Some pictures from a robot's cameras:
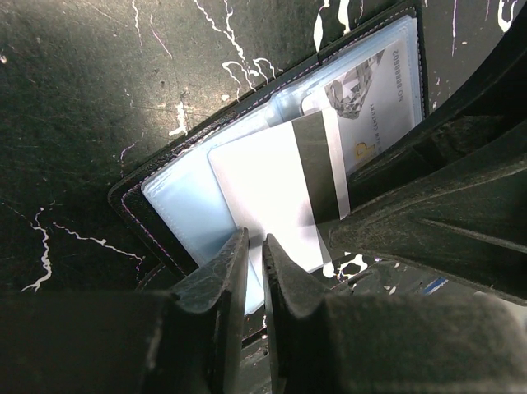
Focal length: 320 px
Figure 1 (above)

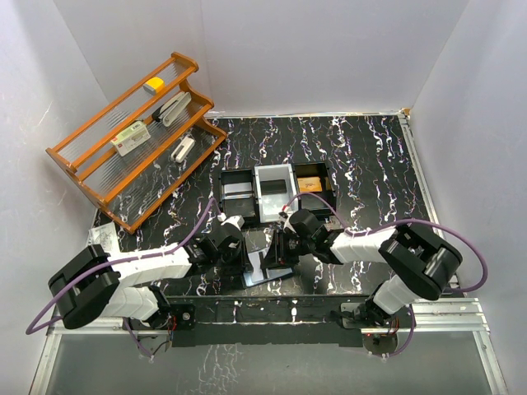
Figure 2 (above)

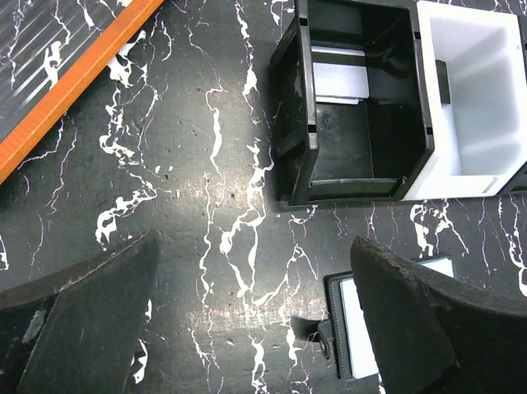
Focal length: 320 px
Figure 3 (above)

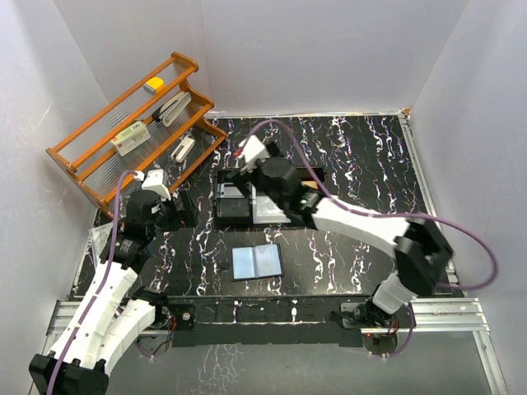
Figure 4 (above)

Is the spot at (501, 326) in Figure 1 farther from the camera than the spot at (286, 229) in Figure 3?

No

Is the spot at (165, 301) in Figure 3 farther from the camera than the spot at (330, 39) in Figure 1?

Yes

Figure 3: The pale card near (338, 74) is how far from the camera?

0.344 metres

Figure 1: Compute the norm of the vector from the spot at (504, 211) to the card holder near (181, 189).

0.117 metres

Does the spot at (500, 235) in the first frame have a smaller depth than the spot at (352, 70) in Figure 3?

Yes

